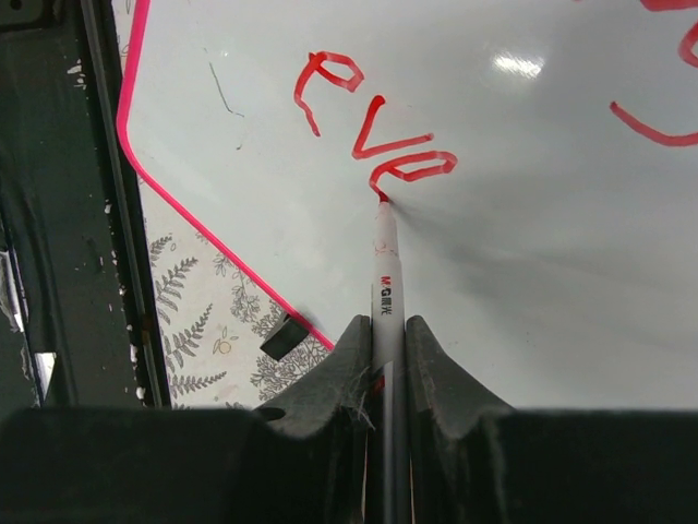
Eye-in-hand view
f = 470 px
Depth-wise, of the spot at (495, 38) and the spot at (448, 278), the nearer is the spot at (495, 38).
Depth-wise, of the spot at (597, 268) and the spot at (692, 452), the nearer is the spot at (692, 452).
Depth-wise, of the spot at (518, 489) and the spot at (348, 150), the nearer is the spot at (518, 489).
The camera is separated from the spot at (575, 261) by 6.1 inches.
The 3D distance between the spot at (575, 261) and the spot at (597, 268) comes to 0.3 inches.
